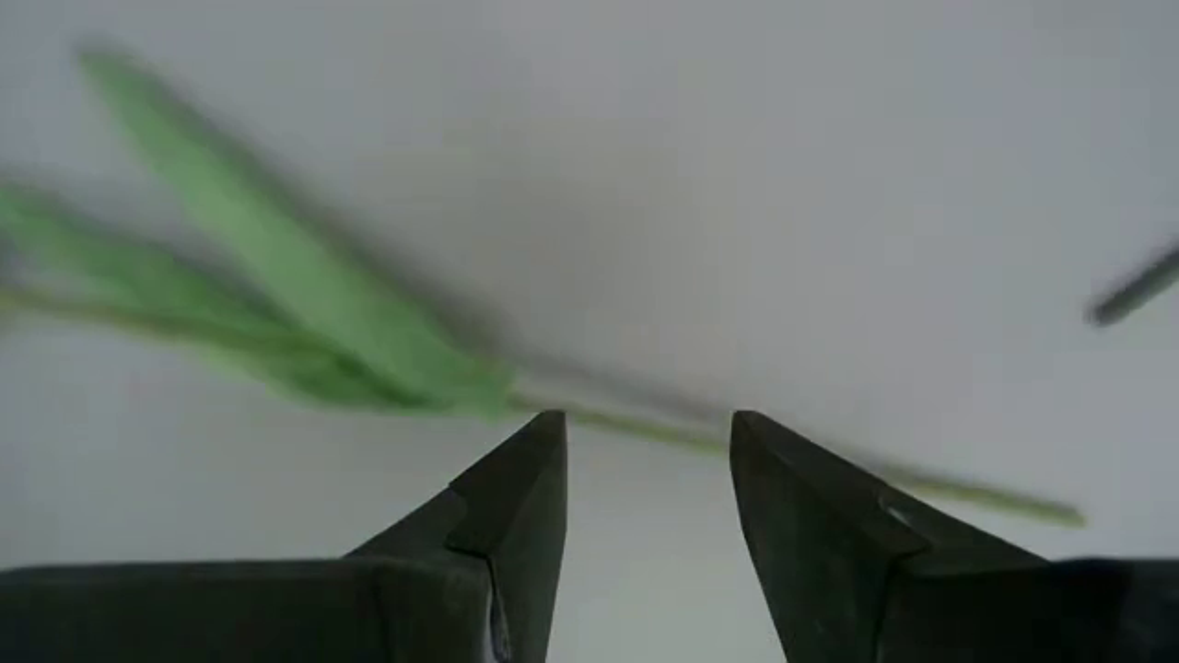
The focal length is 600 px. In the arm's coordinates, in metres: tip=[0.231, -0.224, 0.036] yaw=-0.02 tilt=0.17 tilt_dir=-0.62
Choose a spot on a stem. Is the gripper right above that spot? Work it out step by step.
Stem: at (634, 428)
Spot straight below the gripper: (613, 343)
Gap right in the image ≈ 0.005 m
Gap up in the image ≈ -0.025 m
Image right, in the arm's axes = (cos(yaw), sin(yaw)) = (cos(-0.02), sin(-0.02)) = (1.000, -0.020)
Image up, in the arm's axes = (-sin(yaw), cos(yaw)) = (0.020, 1.000)
Move = gap right * image right + gap up * image up = 0.005 * (1.000, -0.020) + (-0.025) * (0.020, 1.000) = (0.005, -0.025) m
Goal = tip + move = (0.231, -0.224) + (0.005, -0.025) = (0.236, -0.249) m
Distance to move = sqrt(0.005^2 + (-0.025)^2) = 0.025 m
Lined up (within 0.02 m)? 0.025 >= 0.02, so no
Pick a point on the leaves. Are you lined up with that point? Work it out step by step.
Leaves: at (315, 302)
Spot straight below the gripper: (613, 343)
Gap right in the image ≈ -0.064 m
Gap up in the image ≈ 0.018 m
Image right, in the arm's axes = (cos(yaw), sin(yaw)) = (cos(-0.02), sin(-0.02)) = (1.000, -0.020)
Image up, in the arm's axes = (-sin(yaw), cos(yaw)) = (0.020, 1.000)
Move = gap right * image right + gap up * image up = -0.064 * (1.000, -0.020) + 0.018 * (0.020, 1.000) = (-0.064, 0.019) m
Goal = tip + move = (0.231, -0.224) + (-0.064, 0.019) = (0.167, -0.205) m
Distance to move = sqrt((-0.064)^2 + 0.019^2) = 0.067 m
Lined up (within 0.02 m)? 0.067 >= 0.02, so no
